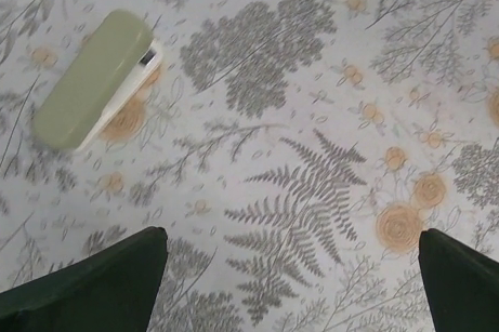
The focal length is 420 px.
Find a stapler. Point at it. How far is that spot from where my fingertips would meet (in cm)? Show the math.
Where the fingertips would meet: at (289, 234), depth: about 14.9 cm
Stapler: at (120, 54), depth: about 27.2 cm
Forward = object depth - fingertip depth = 27.2 - 14.9 = 12.3 cm
Right of the fingertips: about -11.3 cm
Down from the fingertips: about -10.1 cm
Straight-line distance = sqrt(forward^2 + right^2 + down^2) = sqrt(12.3^2 + (-11.3)^2 + (-10.1)^2) = 19.5 cm
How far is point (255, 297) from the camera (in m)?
0.322
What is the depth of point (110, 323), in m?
0.107
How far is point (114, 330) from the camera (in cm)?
10.9
